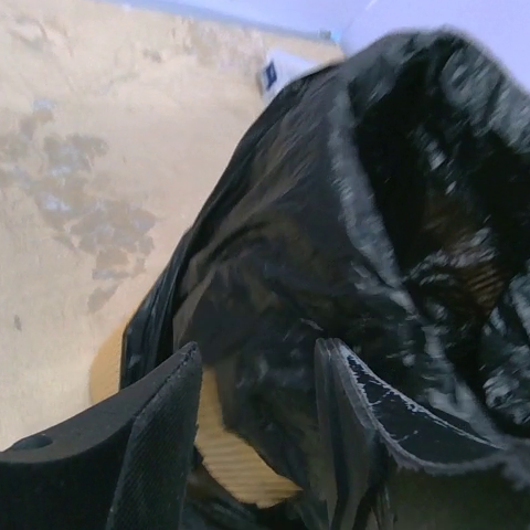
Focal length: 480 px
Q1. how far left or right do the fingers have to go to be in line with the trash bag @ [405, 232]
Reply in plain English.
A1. My estimate is 9.0 centimeters to the right.

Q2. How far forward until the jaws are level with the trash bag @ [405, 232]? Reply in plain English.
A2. 16.4 centimeters along the approach axis.

